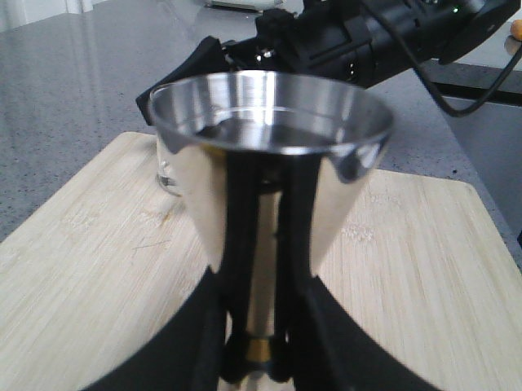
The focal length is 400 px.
**What advance is still needed to bring the fingertips level with the wooden board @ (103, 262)?
(A) 11.8 centimeters (B) 8.2 centimeters**
(B) 8.2 centimeters

**Horizontal and vertical move so the jaws point at the jigger?
(A) right by 0.1 centimeters / up by 5.4 centimeters (B) right by 0.1 centimeters / down by 5.4 centimeters**
(A) right by 0.1 centimeters / up by 5.4 centimeters

**Give me the side offset to the wooden board, measured from the fingertips.
(A) left by 7.9 centimeters (B) right by 7.9 centimeters**
(A) left by 7.9 centimeters

